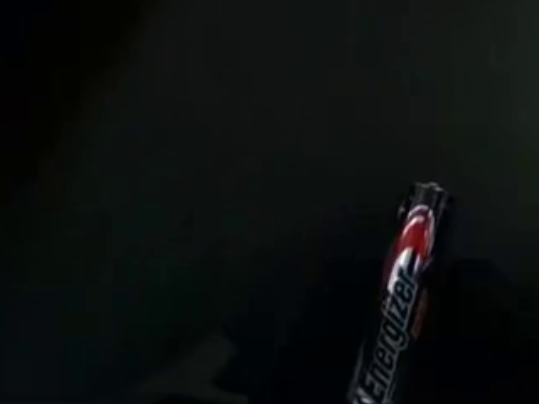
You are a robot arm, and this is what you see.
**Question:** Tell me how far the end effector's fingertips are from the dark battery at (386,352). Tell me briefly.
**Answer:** About 1.6 centimeters straight-line.

